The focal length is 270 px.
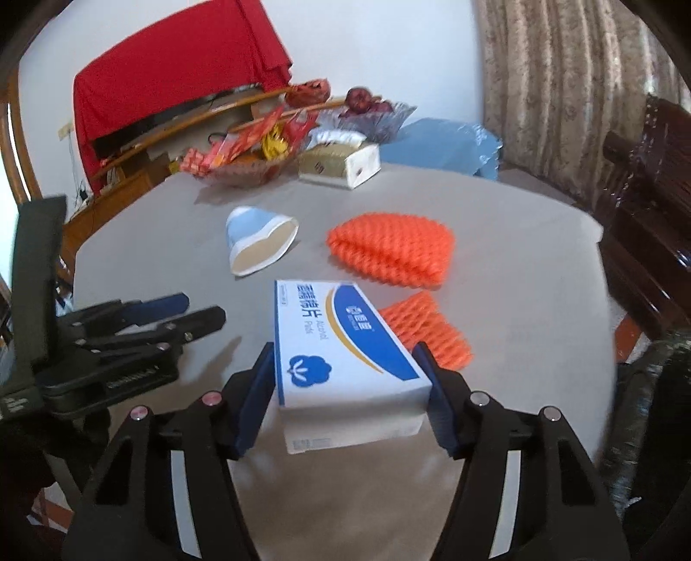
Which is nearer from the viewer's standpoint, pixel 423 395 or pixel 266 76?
pixel 423 395

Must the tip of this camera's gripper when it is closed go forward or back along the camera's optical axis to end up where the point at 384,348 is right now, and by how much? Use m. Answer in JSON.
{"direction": "back", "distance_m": 0.022}

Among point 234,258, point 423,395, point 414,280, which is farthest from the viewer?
point 234,258

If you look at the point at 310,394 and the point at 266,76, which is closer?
the point at 310,394

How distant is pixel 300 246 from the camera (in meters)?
0.299

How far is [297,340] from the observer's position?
0.108m

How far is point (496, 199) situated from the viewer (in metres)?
0.322

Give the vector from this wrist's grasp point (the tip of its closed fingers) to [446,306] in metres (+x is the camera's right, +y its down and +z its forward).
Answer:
(0.080, -0.017, 0.076)

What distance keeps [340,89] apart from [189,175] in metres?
1.252

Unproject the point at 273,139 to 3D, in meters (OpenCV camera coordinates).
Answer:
(-0.140, -0.275, 0.439)

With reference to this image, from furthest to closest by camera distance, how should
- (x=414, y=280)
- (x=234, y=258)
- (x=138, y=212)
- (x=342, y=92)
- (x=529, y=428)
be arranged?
(x=342, y=92), (x=138, y=212), (x=234, y=258), (x=414, y=280), (x=529, y=428)

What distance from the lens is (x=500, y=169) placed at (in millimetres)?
1652

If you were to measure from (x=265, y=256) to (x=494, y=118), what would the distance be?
7.928ft

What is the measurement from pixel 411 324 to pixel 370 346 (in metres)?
0.071

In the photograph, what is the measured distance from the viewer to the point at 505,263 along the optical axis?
0.231 metres

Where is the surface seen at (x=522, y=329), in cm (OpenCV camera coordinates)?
(14.0, 3.7, 17.5)

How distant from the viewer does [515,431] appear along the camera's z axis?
0.061 meters

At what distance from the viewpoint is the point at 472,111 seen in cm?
182.1

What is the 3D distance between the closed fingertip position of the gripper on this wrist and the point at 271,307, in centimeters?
12.6

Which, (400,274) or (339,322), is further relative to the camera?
(400,274)

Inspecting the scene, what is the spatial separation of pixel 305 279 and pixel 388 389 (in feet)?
0.599

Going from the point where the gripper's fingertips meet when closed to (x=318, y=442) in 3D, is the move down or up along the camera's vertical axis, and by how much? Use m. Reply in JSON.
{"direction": "down", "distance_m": 0.023}

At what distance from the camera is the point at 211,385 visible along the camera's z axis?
180 millimetres

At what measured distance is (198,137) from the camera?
4.120 ft

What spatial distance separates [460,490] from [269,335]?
0.191 meters

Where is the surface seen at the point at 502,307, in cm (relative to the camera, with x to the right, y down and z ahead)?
(13.0, 2.1, 19.5)

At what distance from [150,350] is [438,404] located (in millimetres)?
128
